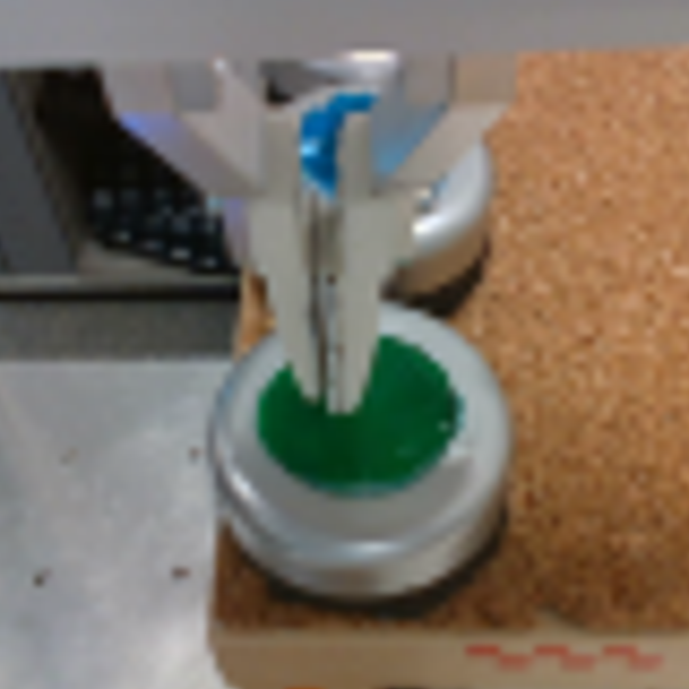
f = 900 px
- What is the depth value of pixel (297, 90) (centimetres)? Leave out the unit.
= 28.8
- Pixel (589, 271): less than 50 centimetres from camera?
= yes
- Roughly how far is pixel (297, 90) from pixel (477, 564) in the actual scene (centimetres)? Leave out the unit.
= 15.9
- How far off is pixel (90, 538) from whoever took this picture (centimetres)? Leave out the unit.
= 68.4
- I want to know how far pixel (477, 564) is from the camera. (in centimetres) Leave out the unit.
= 21.3
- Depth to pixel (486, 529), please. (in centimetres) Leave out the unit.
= 19.8
